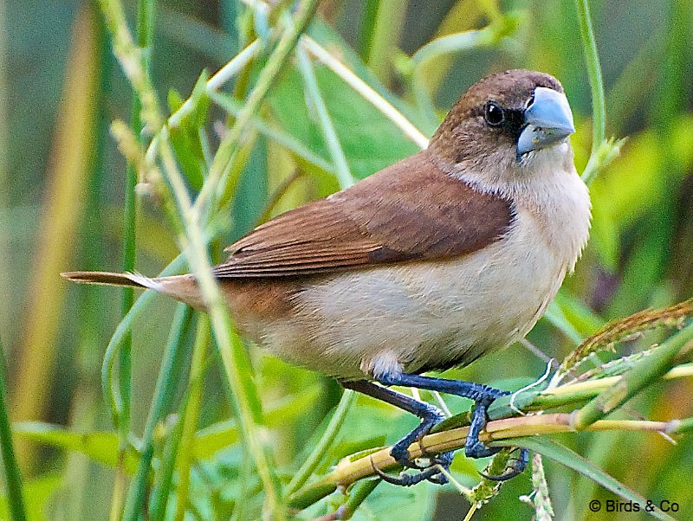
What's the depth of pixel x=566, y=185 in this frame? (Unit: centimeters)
Somewhere near 31.2 centimeters.
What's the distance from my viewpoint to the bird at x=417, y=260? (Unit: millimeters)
301 millimeters from the camera.
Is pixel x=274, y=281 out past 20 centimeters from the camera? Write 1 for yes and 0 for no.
1
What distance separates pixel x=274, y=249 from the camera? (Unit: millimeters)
313 millimeters.
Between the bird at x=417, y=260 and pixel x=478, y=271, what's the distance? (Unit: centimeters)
roughly 1.5 centimeters
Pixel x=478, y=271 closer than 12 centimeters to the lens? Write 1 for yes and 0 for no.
0
